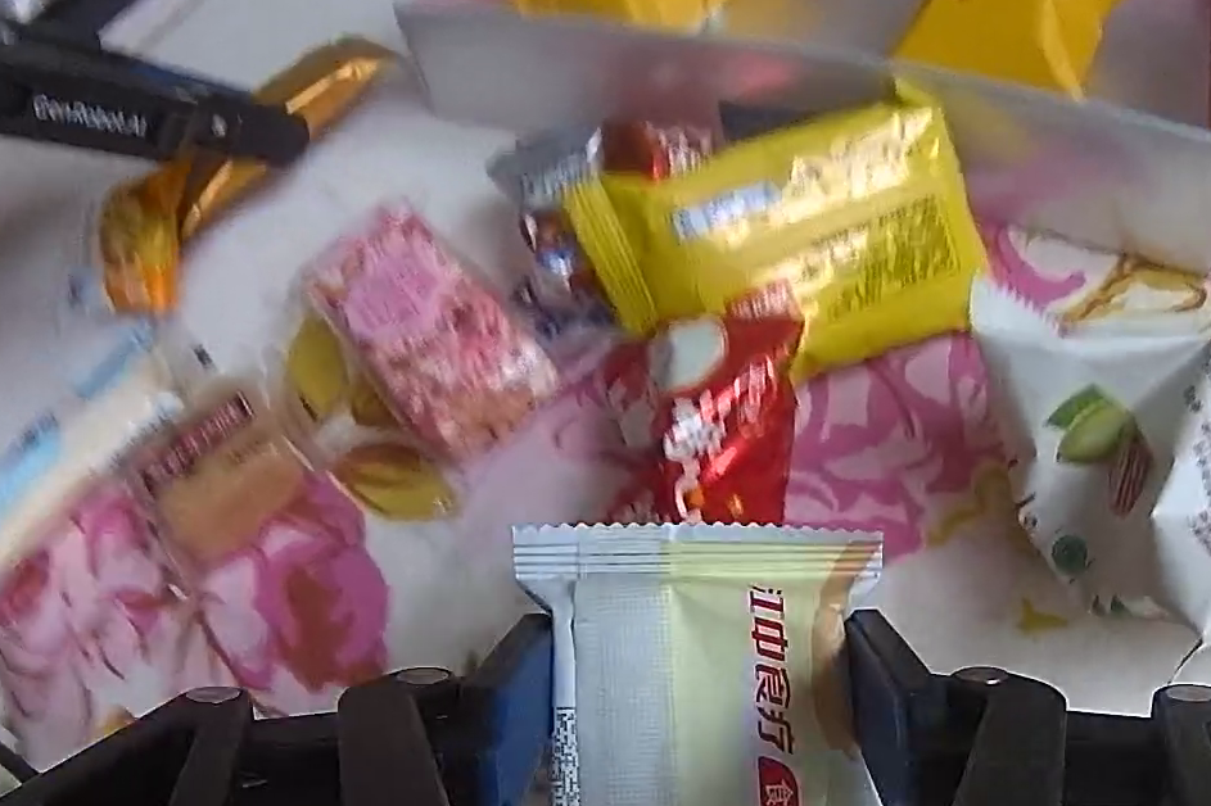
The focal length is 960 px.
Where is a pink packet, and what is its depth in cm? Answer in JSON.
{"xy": [430, 339], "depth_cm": 21.9}
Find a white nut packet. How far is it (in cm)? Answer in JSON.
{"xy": [1150, 469], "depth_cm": 15.2}
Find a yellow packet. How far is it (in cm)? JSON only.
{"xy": [789, 236], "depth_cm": 20.3}
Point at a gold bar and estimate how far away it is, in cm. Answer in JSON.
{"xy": [188, 197], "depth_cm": 26.8}
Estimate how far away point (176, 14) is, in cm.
39.3
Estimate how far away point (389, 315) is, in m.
0.23
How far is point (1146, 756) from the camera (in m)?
0.08
